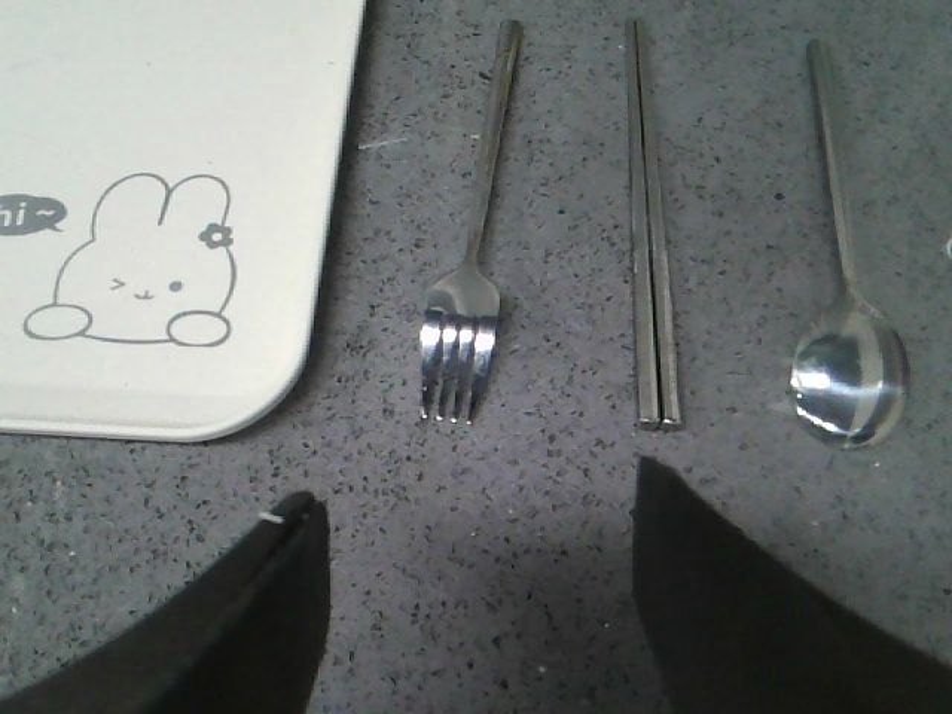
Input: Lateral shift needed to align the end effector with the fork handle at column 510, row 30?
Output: 1.2 centimetres right, roughly.
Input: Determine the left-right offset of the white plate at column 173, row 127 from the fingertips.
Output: That's 12.0 centimetres left.
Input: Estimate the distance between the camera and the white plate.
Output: About 28.6 centimetres.
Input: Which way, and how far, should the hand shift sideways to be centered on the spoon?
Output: Maybe 12.1 centimetres right.
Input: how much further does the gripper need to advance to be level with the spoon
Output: About 12.8 centimetres.
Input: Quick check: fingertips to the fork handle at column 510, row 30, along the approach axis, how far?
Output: About 24.2 centimetres, forward only.
